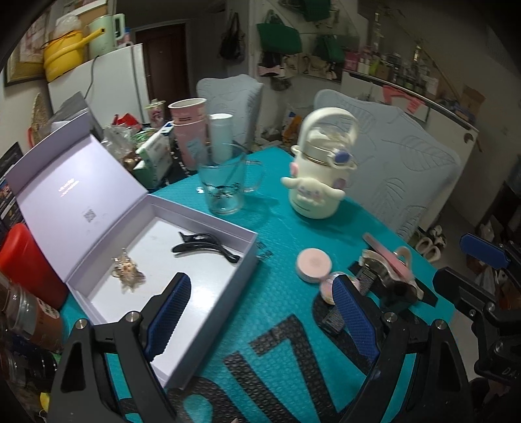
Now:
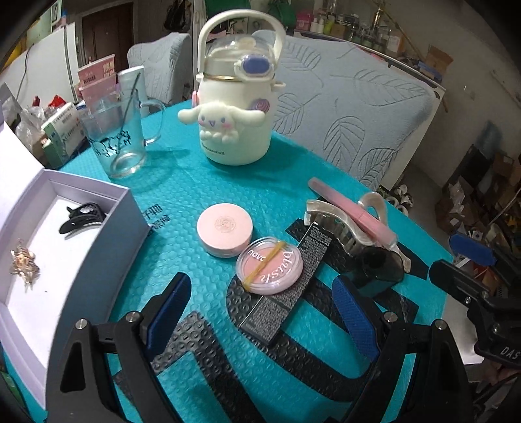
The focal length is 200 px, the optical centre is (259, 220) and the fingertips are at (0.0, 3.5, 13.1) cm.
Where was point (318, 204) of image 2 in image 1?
[370, 253]
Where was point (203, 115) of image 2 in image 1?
[302, 186]
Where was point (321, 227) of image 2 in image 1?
[370, 267]
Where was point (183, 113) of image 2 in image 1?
[286, 180]
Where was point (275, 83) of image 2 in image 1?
[350, 166]
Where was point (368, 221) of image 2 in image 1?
[399, 265]
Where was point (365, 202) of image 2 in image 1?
[398, 253]
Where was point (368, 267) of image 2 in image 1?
[395, 294]
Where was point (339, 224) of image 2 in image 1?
[381, 266]
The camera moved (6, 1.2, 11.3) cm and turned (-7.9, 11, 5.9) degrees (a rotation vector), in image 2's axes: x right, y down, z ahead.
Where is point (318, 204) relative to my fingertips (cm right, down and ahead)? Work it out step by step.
Match in image 1: (370, 253)
Lens distortion: too large to triangulate
Depth ≈ 19.2 cm
Right of the camera ≈ 5.9 cm
Down from the camera ≈ -1.6 cm
Offset = (right, down, depth) - fingertips = (5.9, -1.6, 19.2) - (0.0, 3.5, 13.1) = (5.9, -5.1, 6.1) cm
Would closing now pinch that exact spot? no
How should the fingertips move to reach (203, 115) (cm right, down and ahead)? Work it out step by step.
Match in image 1: (302, 186)
Lens distortion: too large to triangulate
Depth ≈ 17.9 cm
Right of the camera ≈ -5.8 cm
Down from the camera ≈ -10.7 cm
Offset = (right, down, depth) - fingertips = (-5.8, -10.7, 17.9) - (0.0, 3.5, 13.1) = (-5.8, -14.2, 4.8) cm
Would closing now pinch that exact spot? no
